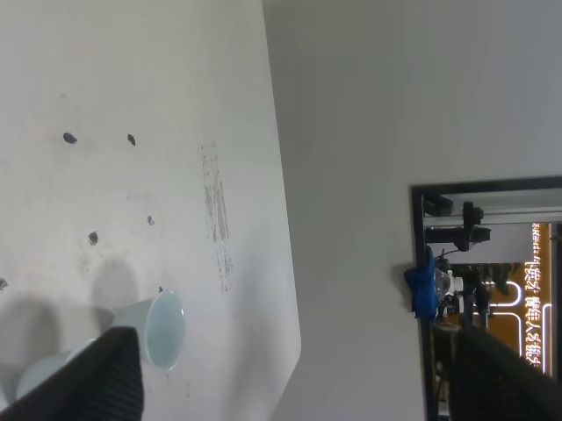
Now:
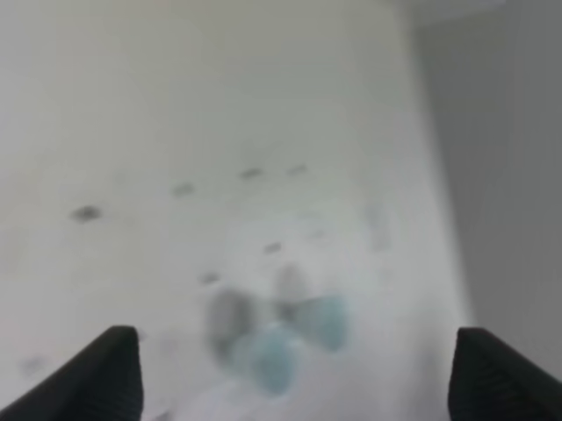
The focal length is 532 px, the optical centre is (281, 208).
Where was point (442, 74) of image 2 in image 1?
[280, 65]
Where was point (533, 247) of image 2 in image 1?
[365, 242]
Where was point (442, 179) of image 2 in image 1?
[281, 174]
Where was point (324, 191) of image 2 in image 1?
[164, 181]
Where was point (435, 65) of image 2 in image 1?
[273, 55]
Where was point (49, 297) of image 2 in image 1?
out of view
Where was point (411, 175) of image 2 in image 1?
[253, 169]
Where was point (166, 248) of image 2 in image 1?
out of view
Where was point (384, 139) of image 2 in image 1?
[226, 128]
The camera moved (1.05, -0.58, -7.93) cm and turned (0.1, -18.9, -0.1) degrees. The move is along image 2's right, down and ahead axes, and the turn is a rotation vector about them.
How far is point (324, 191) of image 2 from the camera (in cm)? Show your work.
In image 1: (164, 181)
Lens distortion: small
Corrected for the turn = (164, 181) rotated by (-0.1, 18.9, 0.1) degrees = (342, 182)
Parallax in x = 342 - 324 = 18 px
Pixels from centre = 342 - 281 = 61 px
Depth = (focal length × move right - pixels from centre × move ahead) / parallax = (532 × 1.05 - 61 × (-7.93)) / 18 = (558.6 - (-483.73)) / 18 = 1042.33 / 18 = 57.9 cm
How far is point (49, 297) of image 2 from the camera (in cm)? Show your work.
In image 1: out of view, so can't triangulate
Depth by eye ≈ 31.1 cm
